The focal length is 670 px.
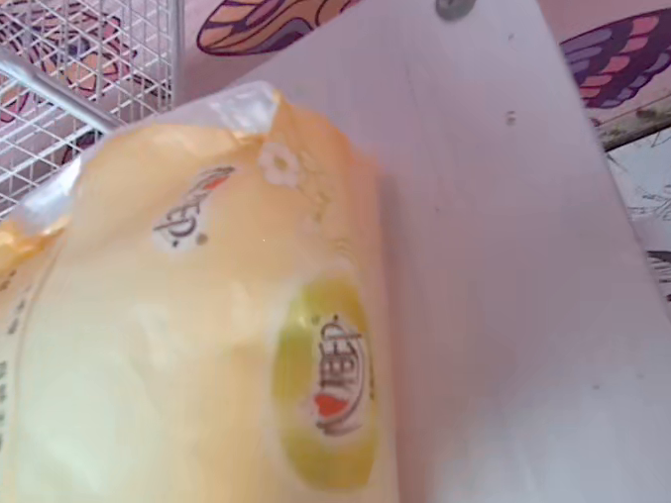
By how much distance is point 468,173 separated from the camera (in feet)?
0.547

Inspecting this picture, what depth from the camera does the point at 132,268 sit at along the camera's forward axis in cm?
13.5

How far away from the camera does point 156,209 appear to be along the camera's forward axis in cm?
14.5

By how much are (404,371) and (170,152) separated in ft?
0.230

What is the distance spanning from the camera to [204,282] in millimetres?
129

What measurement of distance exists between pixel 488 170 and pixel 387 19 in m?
0.062

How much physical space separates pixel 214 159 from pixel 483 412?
0.077 m

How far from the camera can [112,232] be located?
14.6cm

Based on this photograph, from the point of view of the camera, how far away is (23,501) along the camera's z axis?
0.414 feet

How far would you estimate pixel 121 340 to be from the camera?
12.9cm

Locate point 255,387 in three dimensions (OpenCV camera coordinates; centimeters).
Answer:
(-1.3, 2.3, 12.2)

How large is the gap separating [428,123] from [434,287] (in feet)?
0.144

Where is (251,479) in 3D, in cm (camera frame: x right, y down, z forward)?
(-1.4, 3.7, 11.7)

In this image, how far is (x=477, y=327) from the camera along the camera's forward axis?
151mm

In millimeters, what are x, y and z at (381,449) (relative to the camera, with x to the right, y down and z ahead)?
(10, 36, 130)

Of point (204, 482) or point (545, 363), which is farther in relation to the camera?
point (545, 363)

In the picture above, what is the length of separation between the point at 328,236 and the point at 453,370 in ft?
0.139

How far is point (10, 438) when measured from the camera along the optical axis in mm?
132
